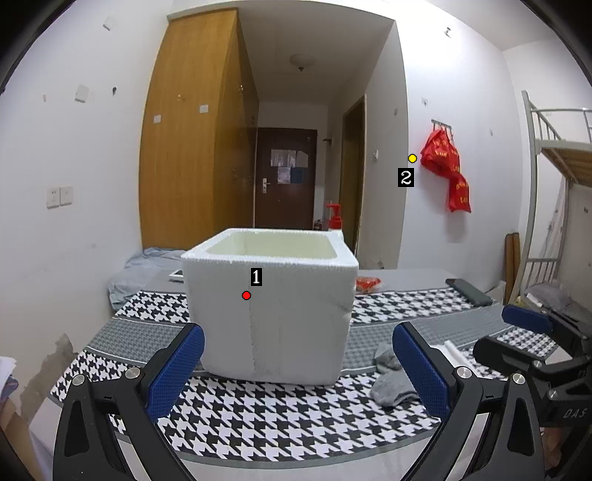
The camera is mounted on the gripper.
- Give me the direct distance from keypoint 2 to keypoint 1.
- ~1516 mm
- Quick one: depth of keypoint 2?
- ~1282 mm
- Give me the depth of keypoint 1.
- ~214 mm
